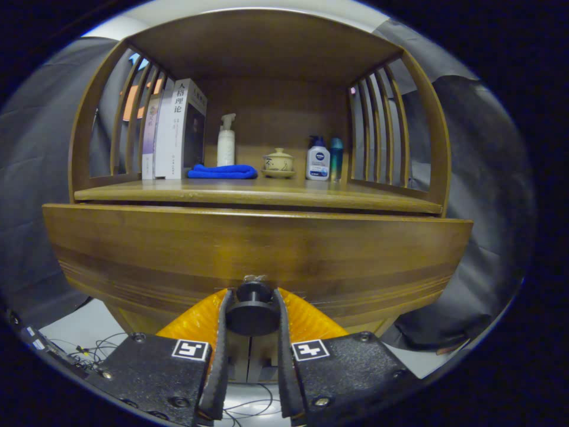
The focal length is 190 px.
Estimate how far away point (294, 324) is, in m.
0.09
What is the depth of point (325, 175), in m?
0.47
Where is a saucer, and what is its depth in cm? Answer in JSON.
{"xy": [278, 174], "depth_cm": 43.5}
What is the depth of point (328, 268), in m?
0.14
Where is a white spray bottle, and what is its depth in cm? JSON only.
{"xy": [225, 141], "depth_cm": 44.5}
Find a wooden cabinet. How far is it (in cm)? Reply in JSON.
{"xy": [256, 248], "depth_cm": 13.6}
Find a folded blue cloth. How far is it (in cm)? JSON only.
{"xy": [222, 172], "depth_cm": 36.9}
